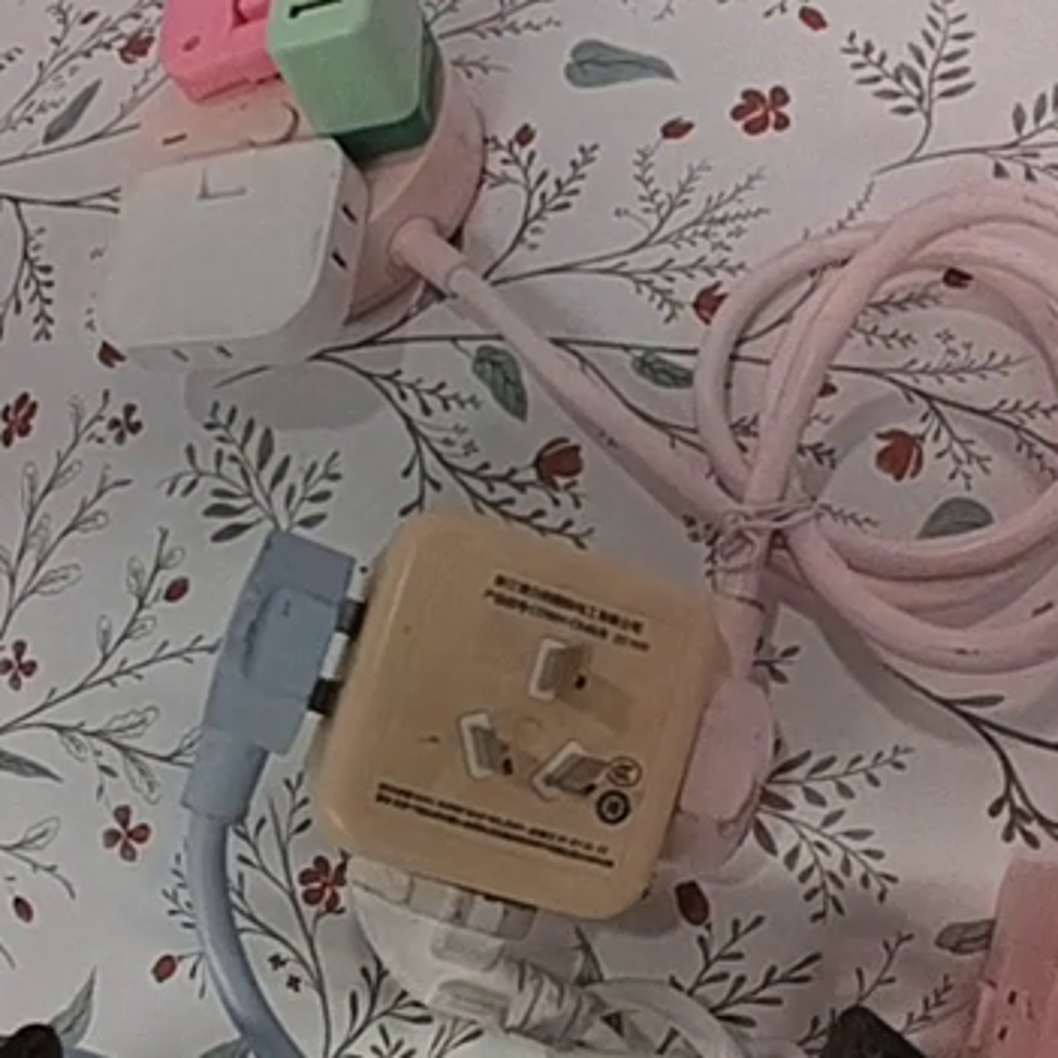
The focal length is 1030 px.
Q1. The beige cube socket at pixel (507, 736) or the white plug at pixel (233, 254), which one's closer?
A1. The beige cube socket.

